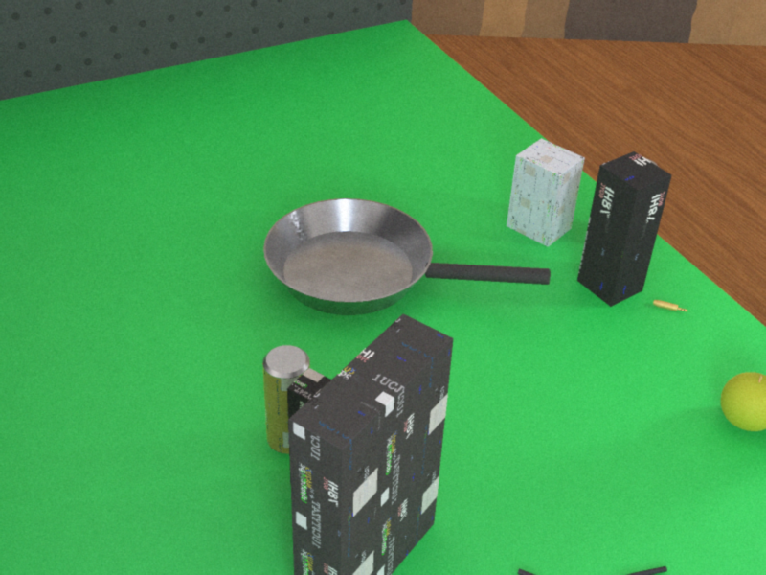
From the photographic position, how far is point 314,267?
4.918ft

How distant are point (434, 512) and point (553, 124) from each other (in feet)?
7.485

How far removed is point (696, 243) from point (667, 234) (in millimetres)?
80

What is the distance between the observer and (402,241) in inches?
60.59

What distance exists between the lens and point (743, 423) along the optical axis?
4.124 ft

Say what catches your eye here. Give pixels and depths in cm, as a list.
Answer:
- box [371, 455]: 92.7 cm

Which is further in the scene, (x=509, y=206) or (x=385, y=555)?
(x=509, y=206)

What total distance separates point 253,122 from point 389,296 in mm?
564

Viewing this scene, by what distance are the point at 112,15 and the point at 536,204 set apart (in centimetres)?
85.2

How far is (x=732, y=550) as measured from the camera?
114.7 cm

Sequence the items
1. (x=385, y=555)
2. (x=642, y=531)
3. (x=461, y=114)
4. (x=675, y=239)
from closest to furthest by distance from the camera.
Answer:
(x=385, y=555) → (x=642, y=531) → (x=461, y=114) → (x=675, y=239)

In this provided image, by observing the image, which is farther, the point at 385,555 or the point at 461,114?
the point at 461,114

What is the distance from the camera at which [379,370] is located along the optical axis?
3.093 ft

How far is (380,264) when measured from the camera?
4.952 ft

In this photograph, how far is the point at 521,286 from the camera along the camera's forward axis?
1489 millimetres

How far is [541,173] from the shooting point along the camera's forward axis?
4.927 ft

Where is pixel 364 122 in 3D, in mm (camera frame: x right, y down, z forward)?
(-33, -291, 1824)

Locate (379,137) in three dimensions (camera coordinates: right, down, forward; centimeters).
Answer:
(-0.6, -25.8, 178.7)
